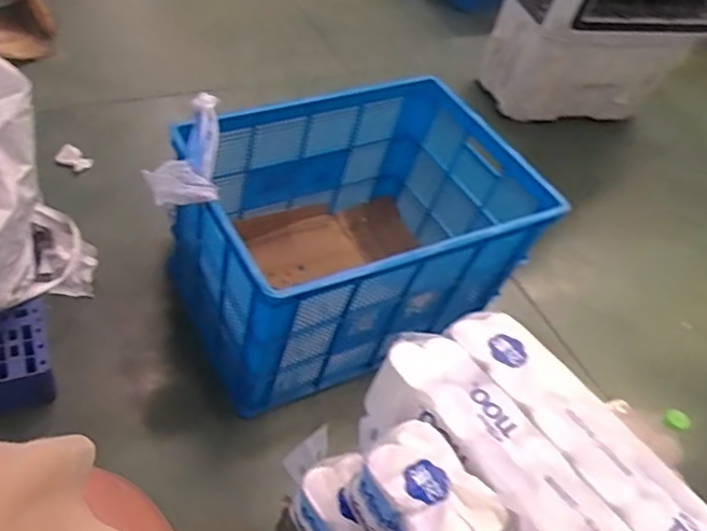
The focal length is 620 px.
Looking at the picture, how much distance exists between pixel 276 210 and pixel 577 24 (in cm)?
129.2

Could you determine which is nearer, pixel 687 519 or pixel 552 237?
pixel 687 519

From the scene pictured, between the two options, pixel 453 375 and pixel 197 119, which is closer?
pixel 453 375

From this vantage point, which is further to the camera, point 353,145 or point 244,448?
point 353,145

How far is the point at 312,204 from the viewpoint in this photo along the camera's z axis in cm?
193.2

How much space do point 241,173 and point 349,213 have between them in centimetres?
49.6

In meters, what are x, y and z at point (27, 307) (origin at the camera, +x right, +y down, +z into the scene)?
(-0.760, 0.098, 1.343)

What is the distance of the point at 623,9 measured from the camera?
2379 millimetres

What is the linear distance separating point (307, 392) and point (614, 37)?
5.929 feet

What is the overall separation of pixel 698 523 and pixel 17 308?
129.1 centimetres

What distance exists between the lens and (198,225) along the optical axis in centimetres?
143.6

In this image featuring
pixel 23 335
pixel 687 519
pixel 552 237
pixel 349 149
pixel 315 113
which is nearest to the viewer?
pixel 687 519

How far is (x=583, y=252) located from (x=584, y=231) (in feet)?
0.45

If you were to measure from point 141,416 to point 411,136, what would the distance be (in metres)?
1.11

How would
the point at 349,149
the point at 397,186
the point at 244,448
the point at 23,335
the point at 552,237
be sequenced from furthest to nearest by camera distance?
the point at 552,237 → the point at 397,186 → the point at 349,149 → the point at 244,448 → the point at 23,335

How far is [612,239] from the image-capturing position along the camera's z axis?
2367mm

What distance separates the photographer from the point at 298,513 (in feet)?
2.84

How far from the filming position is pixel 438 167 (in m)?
1.89

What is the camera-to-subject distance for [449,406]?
81.9cm

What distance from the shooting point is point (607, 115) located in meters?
2.70

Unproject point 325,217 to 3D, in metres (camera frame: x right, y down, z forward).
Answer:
(-0.096, -0.152, 1.990)

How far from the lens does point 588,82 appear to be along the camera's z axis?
8.554 feet

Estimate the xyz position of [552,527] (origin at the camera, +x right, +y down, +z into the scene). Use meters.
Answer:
(0.217, 0.295, 0.746)
